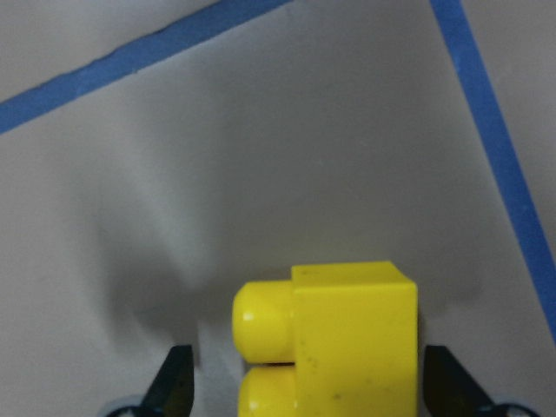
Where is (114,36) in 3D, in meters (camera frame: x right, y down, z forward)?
(-0.060, -0.063, 0.146)

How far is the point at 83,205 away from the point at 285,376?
97 millimetres

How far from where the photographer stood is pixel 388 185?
153 millimetres

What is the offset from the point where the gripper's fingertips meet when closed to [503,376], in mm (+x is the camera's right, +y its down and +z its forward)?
(77, 10, 1)

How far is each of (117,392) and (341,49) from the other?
0.520ft

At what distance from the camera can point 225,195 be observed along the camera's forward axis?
0.153 meters

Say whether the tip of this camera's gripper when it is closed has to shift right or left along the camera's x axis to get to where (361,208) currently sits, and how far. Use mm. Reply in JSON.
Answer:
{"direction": "right", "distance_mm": 19}

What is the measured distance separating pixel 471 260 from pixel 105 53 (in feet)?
0.518

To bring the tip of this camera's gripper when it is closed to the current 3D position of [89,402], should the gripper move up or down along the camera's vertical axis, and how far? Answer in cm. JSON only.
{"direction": "down", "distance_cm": 2.0}

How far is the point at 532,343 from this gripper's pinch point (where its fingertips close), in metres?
0.088

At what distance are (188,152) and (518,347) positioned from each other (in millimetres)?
151

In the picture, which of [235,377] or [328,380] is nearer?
[328,380]

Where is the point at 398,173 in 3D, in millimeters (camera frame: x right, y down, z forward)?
(45, -14, 152)

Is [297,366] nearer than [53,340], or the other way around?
[297,366]

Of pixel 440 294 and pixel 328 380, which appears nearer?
pixel 328 380

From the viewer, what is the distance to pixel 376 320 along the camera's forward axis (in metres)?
0.128

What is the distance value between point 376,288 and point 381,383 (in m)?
0.031

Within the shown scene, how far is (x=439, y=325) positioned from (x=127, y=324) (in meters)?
0.123

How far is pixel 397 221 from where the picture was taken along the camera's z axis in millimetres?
155

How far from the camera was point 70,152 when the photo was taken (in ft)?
0.493

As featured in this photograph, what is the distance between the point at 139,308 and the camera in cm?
15.7

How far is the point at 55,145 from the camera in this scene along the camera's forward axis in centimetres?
15.0

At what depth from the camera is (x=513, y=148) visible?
5.97 inches

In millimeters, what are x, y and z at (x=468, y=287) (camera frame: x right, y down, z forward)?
(74, 30, 158)

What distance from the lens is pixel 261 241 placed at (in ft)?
0.508
